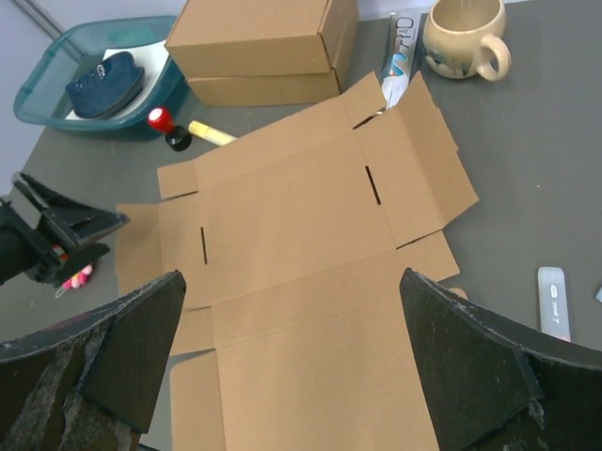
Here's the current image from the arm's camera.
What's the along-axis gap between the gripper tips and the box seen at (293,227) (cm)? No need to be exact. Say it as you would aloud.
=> Twenty-five centimetres.
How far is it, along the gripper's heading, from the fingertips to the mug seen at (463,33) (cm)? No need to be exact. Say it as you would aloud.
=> Thirty-nine centimetres.
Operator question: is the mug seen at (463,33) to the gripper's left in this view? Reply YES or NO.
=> NO.
